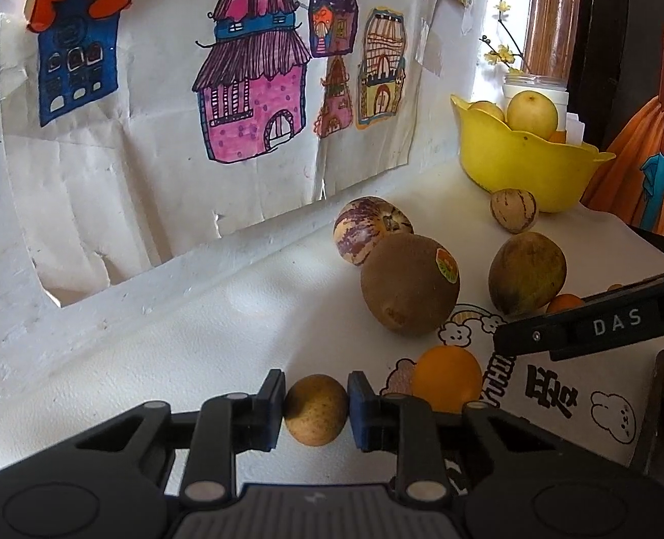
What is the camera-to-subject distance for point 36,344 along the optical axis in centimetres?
13.7

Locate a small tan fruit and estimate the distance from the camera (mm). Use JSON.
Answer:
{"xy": [316, 409], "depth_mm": 128}

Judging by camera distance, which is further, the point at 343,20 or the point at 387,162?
the point at 387,162

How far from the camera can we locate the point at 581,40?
0.517 m

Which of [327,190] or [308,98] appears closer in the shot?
[308,98]

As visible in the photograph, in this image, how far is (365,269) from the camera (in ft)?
0.667

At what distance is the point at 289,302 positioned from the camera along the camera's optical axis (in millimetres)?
222

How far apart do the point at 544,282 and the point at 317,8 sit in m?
0.220

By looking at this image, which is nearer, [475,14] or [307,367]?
[307,367]

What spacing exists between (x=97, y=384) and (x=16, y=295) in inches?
2.27

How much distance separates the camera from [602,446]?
0.152 m

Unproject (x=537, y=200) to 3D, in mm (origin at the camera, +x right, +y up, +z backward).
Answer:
(238, 82, -385)

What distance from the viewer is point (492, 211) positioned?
36.0 centimetres

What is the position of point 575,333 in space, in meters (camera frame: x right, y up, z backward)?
(0.114, -0.028, -0.148)

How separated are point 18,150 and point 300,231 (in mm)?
201

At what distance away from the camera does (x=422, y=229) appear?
1.079 feet

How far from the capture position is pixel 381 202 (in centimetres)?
25.3

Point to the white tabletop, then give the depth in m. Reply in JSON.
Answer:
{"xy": [190, 345], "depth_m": 0.182}

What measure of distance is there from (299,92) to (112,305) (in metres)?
0.163
